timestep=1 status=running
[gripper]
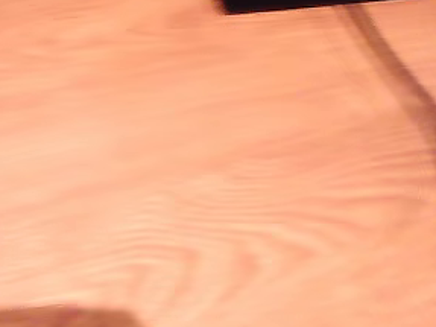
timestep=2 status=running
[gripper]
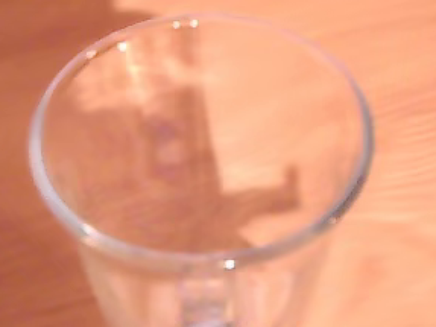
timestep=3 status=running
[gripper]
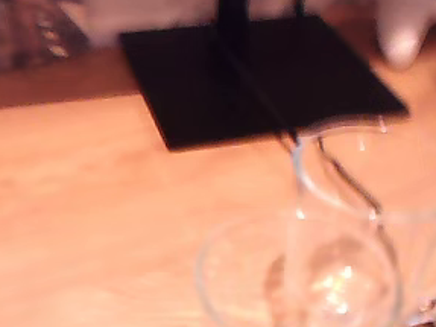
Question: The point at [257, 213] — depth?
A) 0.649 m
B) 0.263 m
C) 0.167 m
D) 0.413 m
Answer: D) 0.413 m

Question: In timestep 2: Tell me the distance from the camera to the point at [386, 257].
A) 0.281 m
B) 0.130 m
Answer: A) 0.281 m

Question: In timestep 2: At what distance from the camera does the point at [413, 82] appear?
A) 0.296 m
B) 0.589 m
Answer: A) 0.296 m

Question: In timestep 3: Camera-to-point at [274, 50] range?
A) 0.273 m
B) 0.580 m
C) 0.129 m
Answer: B) 0.580 m

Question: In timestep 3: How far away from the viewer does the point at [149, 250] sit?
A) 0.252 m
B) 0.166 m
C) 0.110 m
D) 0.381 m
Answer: D) 0.381 m

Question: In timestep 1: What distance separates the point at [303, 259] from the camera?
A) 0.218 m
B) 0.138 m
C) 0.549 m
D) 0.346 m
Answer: D) 0.346 m

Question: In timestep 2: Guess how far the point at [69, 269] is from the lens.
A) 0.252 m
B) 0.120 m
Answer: A) 0.252 m

